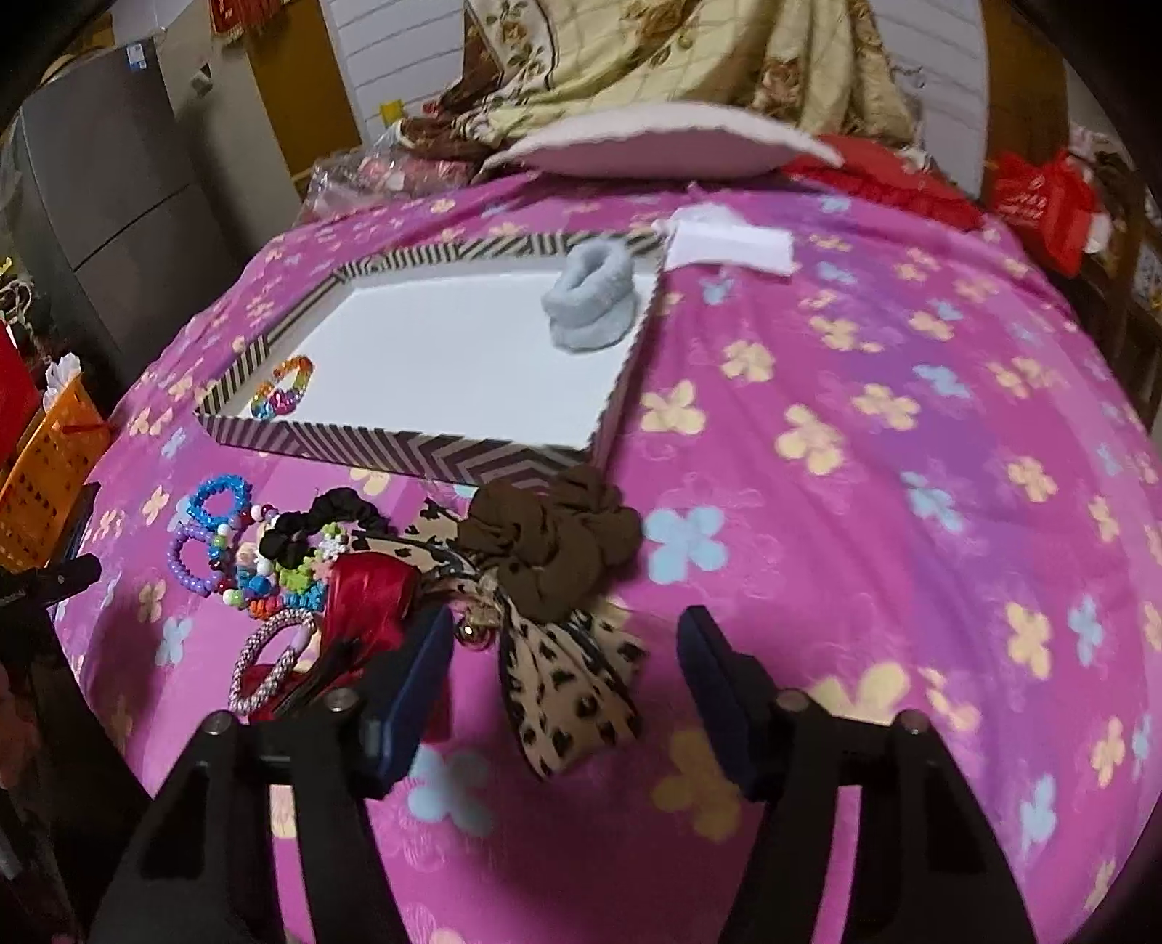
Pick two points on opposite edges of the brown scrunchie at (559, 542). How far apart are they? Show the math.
True size ~ 5.5 cm
Edges: (498, 581), (605, 481)
Size in pixels = sqrt((605 - 498)**2 + (581 - 481)**2) = 146 px
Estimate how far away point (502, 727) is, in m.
0.145
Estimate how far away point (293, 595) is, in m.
0.179
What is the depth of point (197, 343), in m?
0.493
